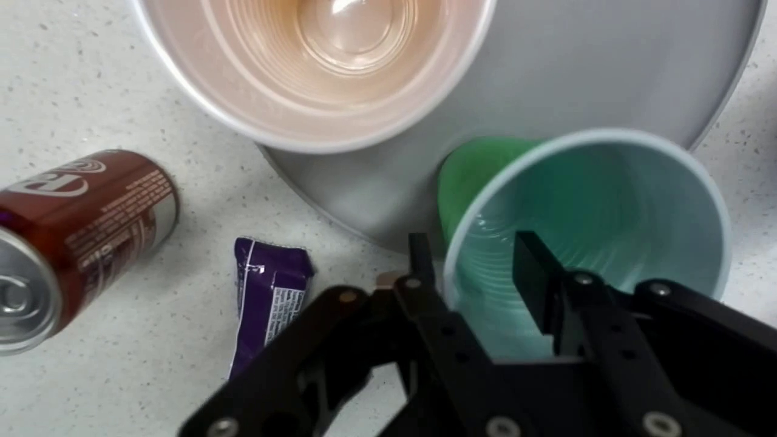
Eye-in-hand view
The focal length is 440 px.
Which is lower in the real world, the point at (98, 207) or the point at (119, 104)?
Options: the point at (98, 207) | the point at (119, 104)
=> the point at (119, 104)
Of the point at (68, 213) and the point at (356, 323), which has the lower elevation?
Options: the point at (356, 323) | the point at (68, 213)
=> the point at (68, 213)
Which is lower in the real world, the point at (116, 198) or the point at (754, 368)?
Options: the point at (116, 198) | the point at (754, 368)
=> the point at (116, 198)
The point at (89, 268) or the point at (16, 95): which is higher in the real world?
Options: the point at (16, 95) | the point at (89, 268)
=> the point at (89, 268)
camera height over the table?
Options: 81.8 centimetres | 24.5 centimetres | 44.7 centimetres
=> 24.5 centimetres
